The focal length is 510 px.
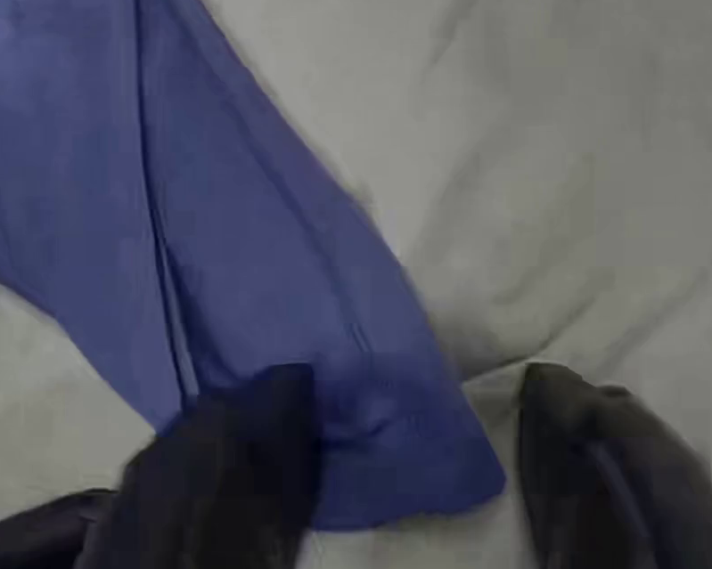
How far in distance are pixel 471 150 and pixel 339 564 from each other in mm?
106

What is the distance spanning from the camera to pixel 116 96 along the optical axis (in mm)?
138

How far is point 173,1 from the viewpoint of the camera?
13.9cm

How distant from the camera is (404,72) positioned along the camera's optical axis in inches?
4.83

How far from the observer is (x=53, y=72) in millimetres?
144

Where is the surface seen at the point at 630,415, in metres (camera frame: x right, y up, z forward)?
(0.047, -0.026, 0.080)

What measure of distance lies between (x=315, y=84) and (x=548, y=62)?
63 millimetres

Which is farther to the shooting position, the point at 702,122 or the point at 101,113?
the point at 101,113

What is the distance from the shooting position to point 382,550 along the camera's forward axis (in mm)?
112

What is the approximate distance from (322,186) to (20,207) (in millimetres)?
101

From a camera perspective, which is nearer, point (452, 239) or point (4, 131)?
point (452, 239)

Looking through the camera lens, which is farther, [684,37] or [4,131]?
[4,131]

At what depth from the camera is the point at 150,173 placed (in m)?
0.134

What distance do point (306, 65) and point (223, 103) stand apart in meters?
0.026

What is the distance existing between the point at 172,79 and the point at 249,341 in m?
0.079

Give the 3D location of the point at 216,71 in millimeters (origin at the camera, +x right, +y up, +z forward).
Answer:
(-42, 58, 132)

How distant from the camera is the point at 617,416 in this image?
8.0 centimetres

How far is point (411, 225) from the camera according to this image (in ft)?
0.388

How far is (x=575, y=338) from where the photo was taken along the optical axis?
10.9cm

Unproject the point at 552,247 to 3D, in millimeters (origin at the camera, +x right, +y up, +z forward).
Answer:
(45, 7, 112)

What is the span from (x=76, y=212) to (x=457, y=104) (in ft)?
0.374
